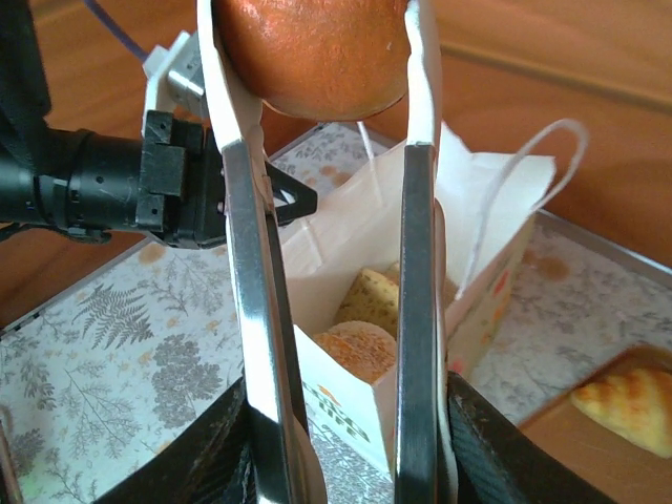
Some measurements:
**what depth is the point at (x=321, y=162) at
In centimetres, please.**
75.0 cm, roughly.

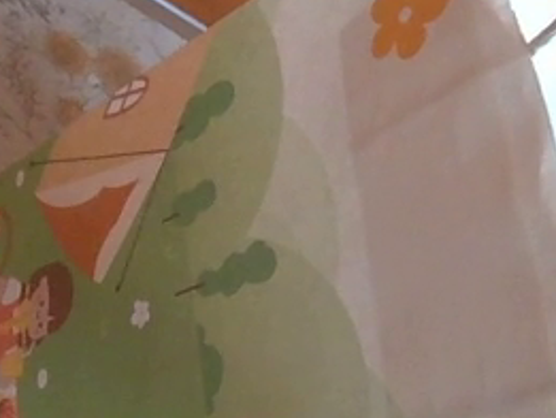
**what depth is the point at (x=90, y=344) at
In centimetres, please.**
25.6 cm, roughly.

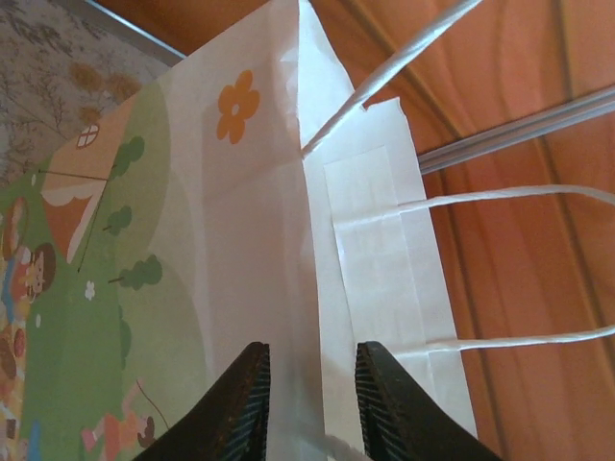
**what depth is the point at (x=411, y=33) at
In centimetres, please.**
50.5 cm, roughly.

